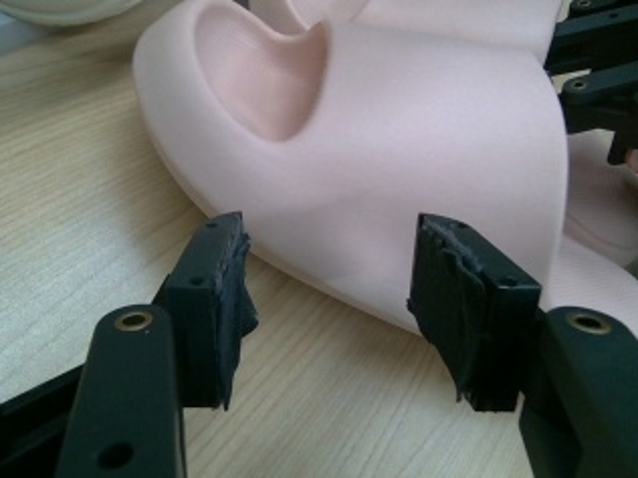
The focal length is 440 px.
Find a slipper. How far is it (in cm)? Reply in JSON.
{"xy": [342, 128], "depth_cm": 14.3}
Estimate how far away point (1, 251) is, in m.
0.144
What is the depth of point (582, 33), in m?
0.184
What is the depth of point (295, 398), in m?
0.164
